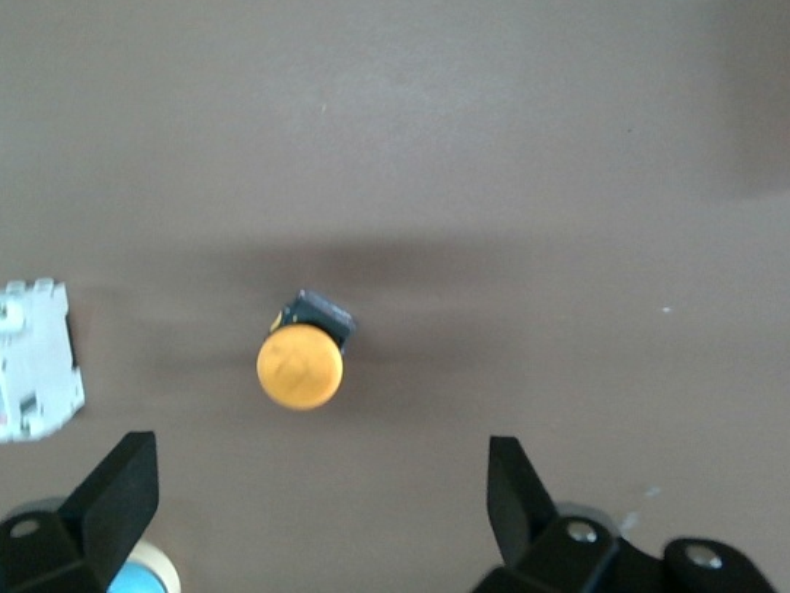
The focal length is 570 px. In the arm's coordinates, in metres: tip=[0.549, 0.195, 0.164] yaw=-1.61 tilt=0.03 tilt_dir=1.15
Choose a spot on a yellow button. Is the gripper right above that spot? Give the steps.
Yellow button: at (298, 359)
Spot straight below the gripper: (351, 327)
Offset right in the image ≈ -0.021 m
Offset up in the image ≈ -0.001 m
Image right, in the arm's axes = (cos(yaw), sin(yaw)) = (cos(-1.61), sin(-1.61)) = (-0.039, -0.999)
Image up, in the arm's axes = (-sin(yaw), cos(yaw)) = (0.999, -0.039)
Move = offset right × image right + offset up × image up = -0.021 × (-0.039, -0.999) + (-0.001) × (0.999, -0.039) = (0.000, 0.021) m
Goal = tip + move = (0.549, 0.195) + (0.000, 0.021) = (0.549, 0.216) m
Length of the move = √(0.000² + 0.021²) = 0.021 m
Lined up (within 0.02 m)? 0.021 ≥ 0.02, so no
